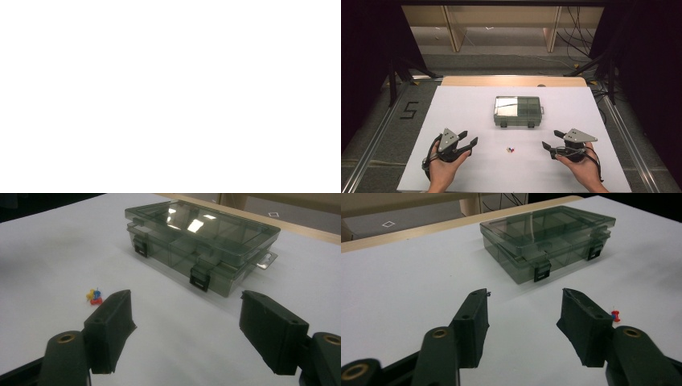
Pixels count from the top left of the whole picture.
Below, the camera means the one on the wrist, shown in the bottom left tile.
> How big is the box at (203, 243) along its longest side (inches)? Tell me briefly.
Approximately 8.5 inches.
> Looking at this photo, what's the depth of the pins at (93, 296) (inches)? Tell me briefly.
Depth: 8.9 inches.
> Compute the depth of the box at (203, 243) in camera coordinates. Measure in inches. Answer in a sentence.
It's roughly 8.3 inches from the lens.
